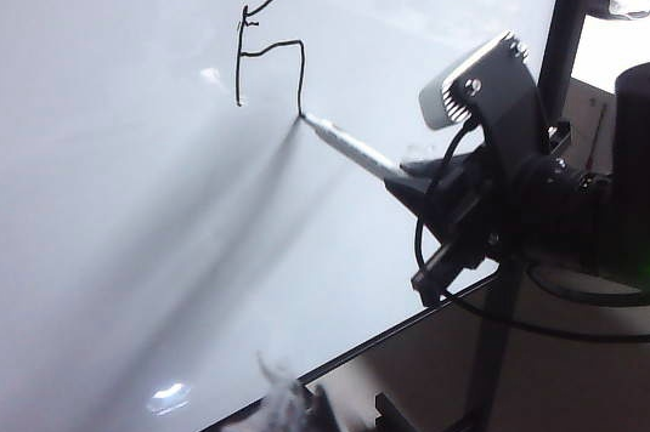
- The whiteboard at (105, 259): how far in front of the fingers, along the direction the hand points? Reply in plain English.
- Looks like 26.2 cm.
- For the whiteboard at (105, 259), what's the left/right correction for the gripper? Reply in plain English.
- For the whiteboard at (105, 259): 17.7 cm to the left.
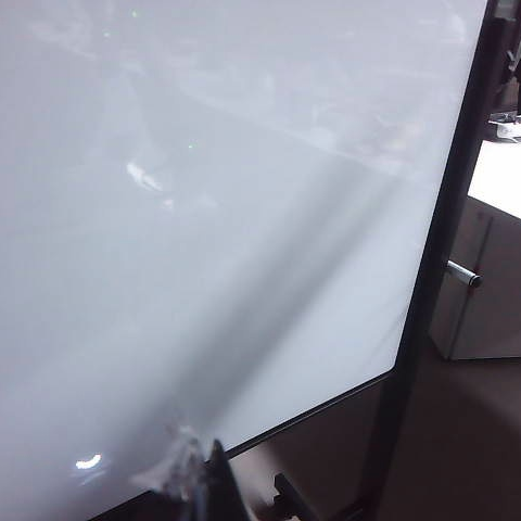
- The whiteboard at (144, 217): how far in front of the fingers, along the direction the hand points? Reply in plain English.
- Looks like 30.0 cm.
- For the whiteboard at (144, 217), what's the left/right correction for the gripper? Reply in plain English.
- For the whiteboard at (144, 217): 7.9 cm to the left.
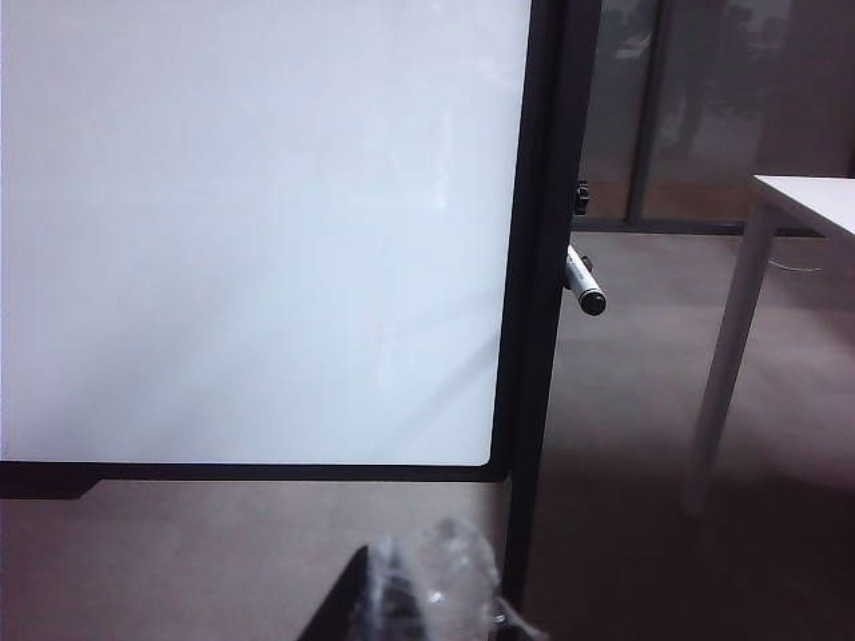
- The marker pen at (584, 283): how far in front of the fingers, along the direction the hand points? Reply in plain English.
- Looks like 29.5 cm.
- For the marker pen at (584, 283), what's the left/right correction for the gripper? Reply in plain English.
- For the marker pen at (584, 283): 10.2 cm to the right.
